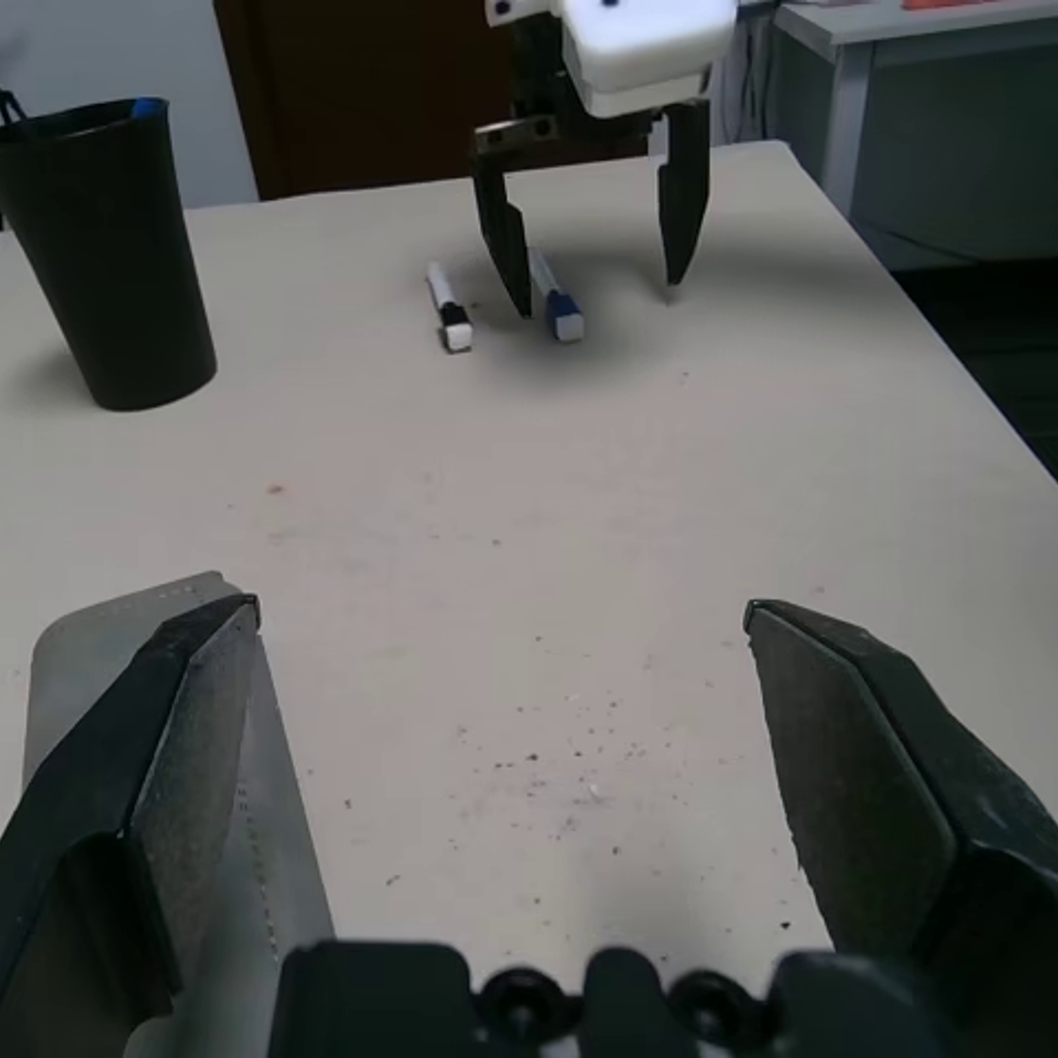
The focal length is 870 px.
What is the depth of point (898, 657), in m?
0.094
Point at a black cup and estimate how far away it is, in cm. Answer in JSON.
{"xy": [78, 177], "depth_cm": 31.9}
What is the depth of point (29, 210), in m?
0.327
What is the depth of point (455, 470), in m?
0.303
